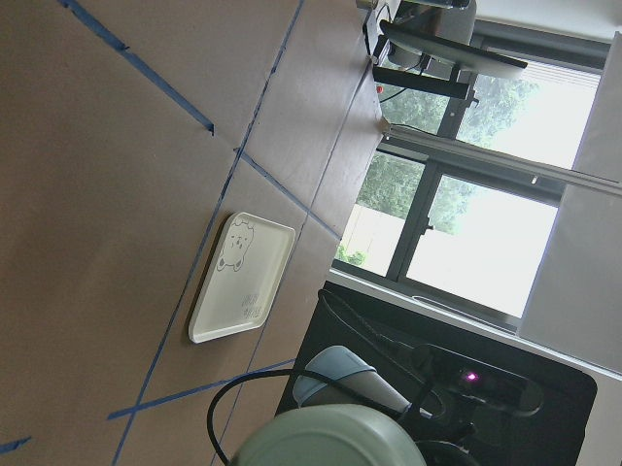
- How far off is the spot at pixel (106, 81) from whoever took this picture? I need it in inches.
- Roughly 16.1 in.
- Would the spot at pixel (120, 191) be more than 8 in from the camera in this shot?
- Yes.
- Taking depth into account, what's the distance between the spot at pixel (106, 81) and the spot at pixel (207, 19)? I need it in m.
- Roughly 0.159 m.
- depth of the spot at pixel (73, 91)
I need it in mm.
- Roughly 382 mm.
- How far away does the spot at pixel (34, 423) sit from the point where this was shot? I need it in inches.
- Roughly 18.3 in.
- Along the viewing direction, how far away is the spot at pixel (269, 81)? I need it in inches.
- Roughly 26.9 in.
